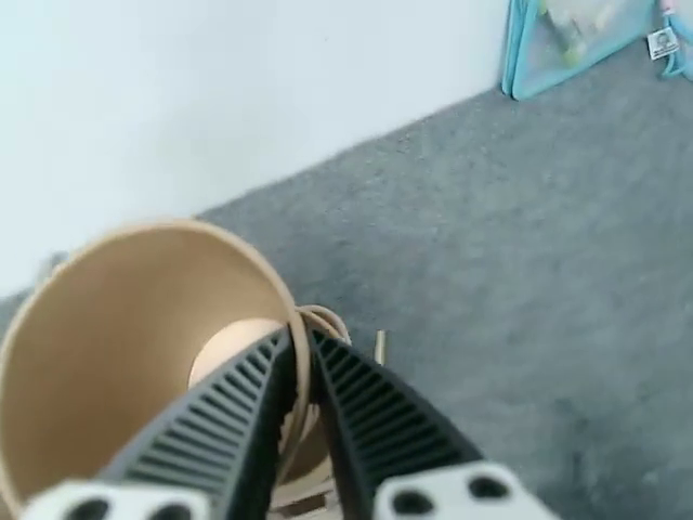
Which of the light blue bag located at 585,37 and the point at 59,17 is at the front, depth-wise? Answer in a sentence.
Answer:
Out of the light blue bag located at 585,37 and the point at 59,17, closest to the camera is the point at 59,17.
What's the camera's distance to the point at 586,458? Answer in a sentence.
Answer:
From where the picture was taken, the point at 586,458 is about 316 mm away.
I'd like the distance from the camera to the point at 558,443. Answer in a sentence.
Answer:
From where the picture was taken, the point at 558,443 is about 322 mm away.
Could you estimate how far the point at 38,119 is from the camera? Answer in a sentence.
Answer:
The distance between the lens and the point at 38,119 is 363 mm.
For the log: distance between the point at 38,119 and the light blue bag located at 585,37? Answer in a sentence.
Answer:
A string stretched from the point at 38,119 to the light blue bag located at 585,37 would measure 493 mm.
How far off is the point at 119,41 from the point at 59,17? Answer in a sentence.
Answer:
The actual distance between the point at 59,17 and the point at 119,41 is close to 40 mm.
